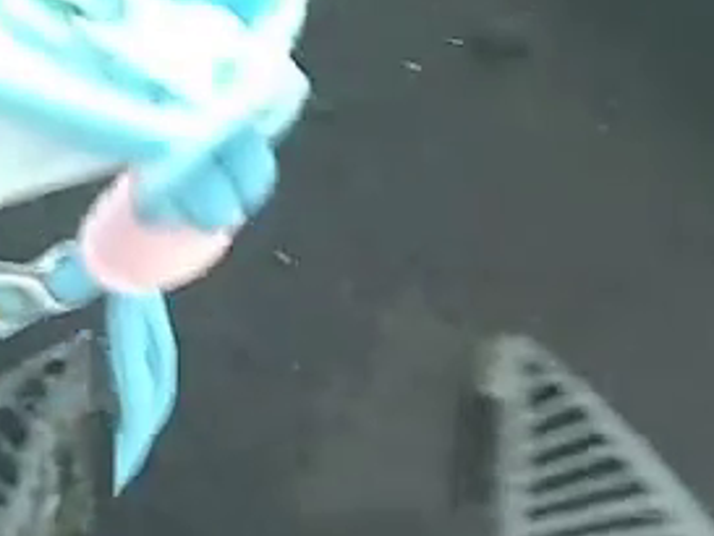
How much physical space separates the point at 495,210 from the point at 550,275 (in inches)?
1.05

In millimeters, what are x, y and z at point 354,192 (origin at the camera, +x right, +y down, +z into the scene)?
(-1, -23, 357)

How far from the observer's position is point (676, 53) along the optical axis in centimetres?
43.1

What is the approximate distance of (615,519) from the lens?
0.373 feet

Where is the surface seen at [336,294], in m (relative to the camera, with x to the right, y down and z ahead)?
(-0.006, 0.008, 0.346)

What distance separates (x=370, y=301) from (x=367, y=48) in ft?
0.267

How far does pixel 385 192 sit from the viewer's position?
0.362m

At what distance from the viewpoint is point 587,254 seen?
39.2 centimetres

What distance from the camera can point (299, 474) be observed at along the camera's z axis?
33.0 cm

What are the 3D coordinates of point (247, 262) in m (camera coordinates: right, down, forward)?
(-0.031, -0.001, 0.335)

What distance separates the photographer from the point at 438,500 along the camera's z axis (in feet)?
1.143

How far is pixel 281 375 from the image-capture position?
33.3 centimetres

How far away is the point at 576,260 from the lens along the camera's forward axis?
0.390 meters

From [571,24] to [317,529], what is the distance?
0.637ft

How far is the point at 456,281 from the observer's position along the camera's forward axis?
36.7 cm

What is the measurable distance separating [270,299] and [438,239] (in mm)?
60
